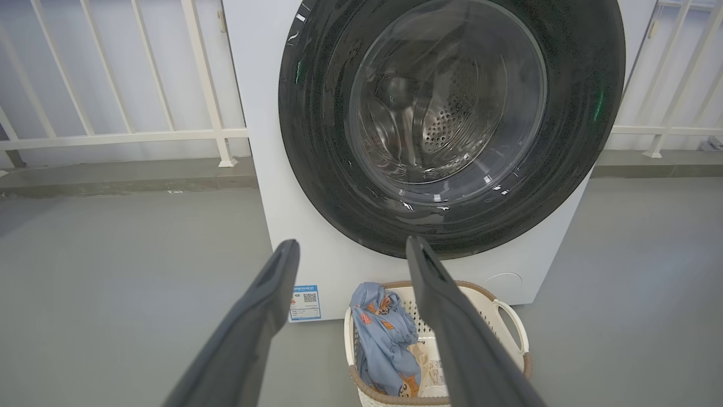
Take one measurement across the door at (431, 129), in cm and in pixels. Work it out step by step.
Physical span: about 46.2 cm
Edge pixels: (281, 129), (610, 129)
Span in the image = 610 - 281 = 329 px
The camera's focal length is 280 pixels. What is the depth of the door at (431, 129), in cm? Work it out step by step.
Depth = focal length * physical span / span in the image = 280 * 46.2 / 329 = 39.3 cm
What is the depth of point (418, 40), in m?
0.383
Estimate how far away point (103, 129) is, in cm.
103.3
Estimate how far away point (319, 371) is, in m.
0.519
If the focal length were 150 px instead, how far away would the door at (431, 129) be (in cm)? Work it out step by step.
Depth = focal length * physical span / span in the image = 150 * 46.2 / 329 = 21.1 cm
